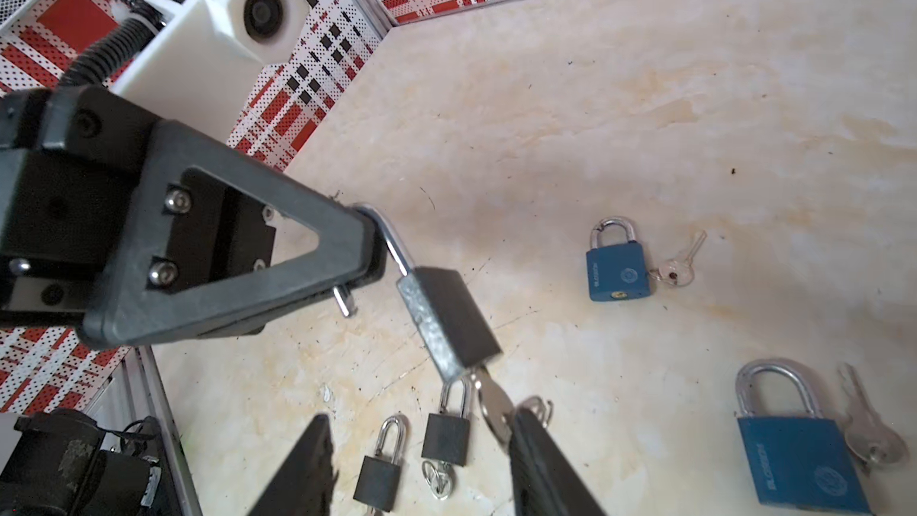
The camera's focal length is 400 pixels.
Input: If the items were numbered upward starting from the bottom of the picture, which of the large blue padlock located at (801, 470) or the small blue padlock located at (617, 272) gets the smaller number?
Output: The large blue padlock.
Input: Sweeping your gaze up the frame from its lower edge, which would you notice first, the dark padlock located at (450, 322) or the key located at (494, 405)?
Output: The key.
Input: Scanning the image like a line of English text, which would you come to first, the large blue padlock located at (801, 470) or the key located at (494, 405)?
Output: The key.
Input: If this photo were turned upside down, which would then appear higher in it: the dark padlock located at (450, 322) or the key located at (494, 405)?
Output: The key.
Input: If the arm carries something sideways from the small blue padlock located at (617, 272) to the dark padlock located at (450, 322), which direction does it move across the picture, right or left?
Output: Left.
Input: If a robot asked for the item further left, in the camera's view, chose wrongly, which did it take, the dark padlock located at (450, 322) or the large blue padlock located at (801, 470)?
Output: The large blue padlock.
